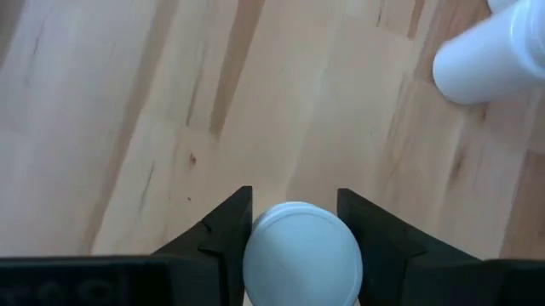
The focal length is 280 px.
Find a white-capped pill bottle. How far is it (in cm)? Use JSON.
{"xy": [302, 256], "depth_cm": 7.9}
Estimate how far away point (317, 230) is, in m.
0.079
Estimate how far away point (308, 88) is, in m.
0.153
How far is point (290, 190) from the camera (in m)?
0.150
